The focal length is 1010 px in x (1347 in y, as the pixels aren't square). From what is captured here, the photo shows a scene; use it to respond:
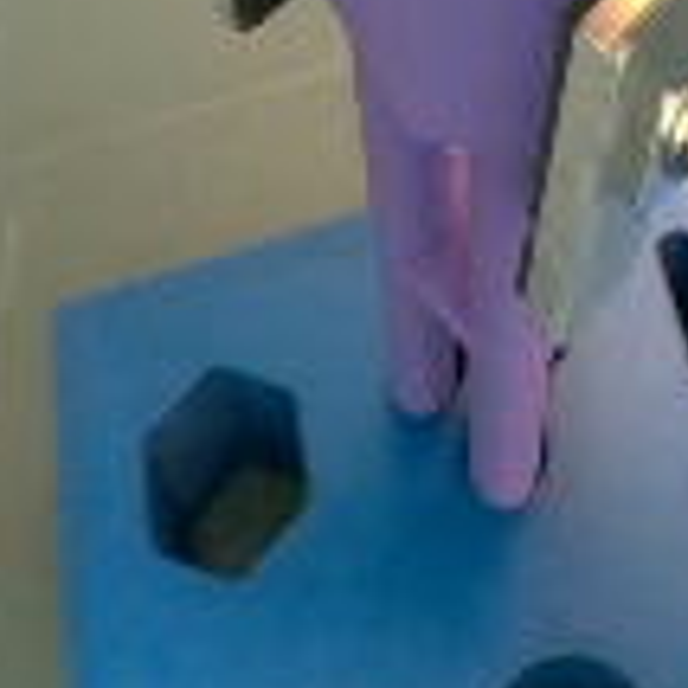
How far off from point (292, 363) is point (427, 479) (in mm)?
41

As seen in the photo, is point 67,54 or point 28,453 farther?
point 67,54

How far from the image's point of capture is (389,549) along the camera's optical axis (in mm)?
235

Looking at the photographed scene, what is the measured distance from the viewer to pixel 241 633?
0.232 meters

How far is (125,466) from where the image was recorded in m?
0.250

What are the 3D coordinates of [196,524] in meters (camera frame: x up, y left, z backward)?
(-0.039, 0.043, -0.293)

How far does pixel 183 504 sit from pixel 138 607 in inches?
1.85

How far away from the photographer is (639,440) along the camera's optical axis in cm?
23.9

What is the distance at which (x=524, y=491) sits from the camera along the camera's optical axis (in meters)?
0.232

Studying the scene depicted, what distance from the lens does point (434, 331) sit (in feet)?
0.743

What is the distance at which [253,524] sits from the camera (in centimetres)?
29.1

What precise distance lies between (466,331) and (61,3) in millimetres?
233

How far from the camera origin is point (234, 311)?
262mm

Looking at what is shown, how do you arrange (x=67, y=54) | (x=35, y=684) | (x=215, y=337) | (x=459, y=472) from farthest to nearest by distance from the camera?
(x=67, y=54) > (x=35, y=684) > (x=215, y=337) > (x=459, y=472)

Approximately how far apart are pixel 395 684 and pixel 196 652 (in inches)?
1.81

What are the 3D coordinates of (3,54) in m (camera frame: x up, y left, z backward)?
(0.080, 0.125, -0.369)

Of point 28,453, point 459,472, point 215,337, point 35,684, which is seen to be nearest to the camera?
point 459,472

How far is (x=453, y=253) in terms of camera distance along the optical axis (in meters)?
0.210

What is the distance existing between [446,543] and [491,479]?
1.6 centimetres

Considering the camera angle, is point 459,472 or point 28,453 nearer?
point 459,472

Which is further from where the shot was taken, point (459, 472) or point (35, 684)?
point (35, 684)

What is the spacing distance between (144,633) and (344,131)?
15.6 cm

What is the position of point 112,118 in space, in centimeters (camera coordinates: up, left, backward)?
(5.9, 8.1, -35.3)
